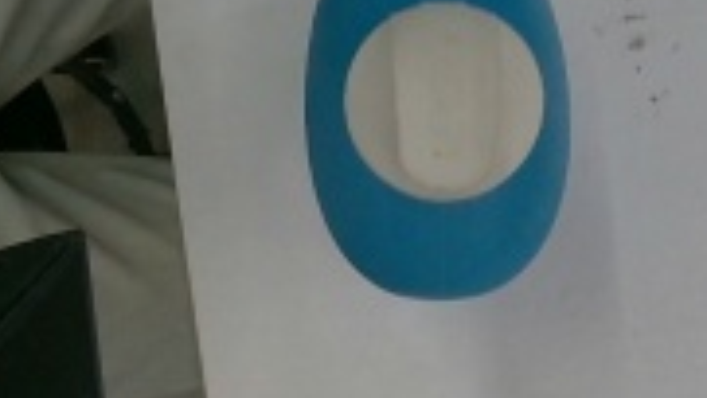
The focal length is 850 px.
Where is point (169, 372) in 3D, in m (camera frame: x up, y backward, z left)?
(-0.099, -0.485, 0.103)

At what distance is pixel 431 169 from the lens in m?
0.131

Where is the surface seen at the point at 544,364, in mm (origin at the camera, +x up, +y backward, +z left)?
(-64, -322, -74)

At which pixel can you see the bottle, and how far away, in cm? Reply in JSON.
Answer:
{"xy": [443, 126], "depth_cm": 13.2}

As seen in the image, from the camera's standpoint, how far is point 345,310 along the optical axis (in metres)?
0.328

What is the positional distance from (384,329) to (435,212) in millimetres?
179

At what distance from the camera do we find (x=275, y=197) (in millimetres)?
332

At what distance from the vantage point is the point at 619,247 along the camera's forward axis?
32.2 cm

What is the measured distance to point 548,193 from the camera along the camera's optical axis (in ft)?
0.541

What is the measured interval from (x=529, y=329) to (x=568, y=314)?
1.6 centimetres

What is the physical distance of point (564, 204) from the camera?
0.324 metres

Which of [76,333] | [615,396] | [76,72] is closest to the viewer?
[76,333]

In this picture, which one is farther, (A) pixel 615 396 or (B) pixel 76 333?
(A) pixel 615 396

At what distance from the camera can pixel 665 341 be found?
1.046 feet

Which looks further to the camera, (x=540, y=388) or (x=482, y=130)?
(x=540, y=388)

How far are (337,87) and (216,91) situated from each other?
0.195 m

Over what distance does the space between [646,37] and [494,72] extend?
215mm

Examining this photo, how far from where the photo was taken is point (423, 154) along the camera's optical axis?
0.430ft
